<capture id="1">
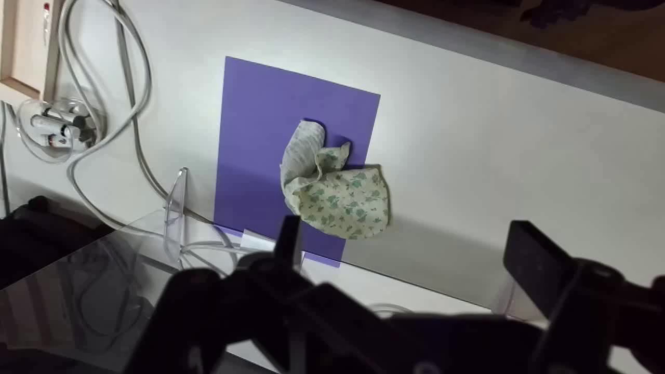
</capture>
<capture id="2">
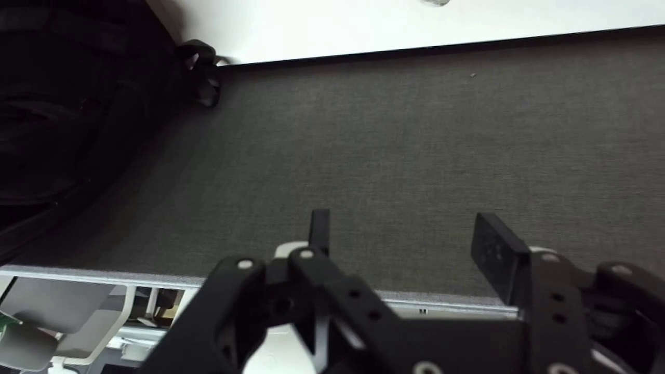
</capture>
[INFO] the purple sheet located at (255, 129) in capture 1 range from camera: 64.6 cm
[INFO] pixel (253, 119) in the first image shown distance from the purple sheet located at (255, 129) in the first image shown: 1.6 cm
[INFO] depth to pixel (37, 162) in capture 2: 44.0 cm
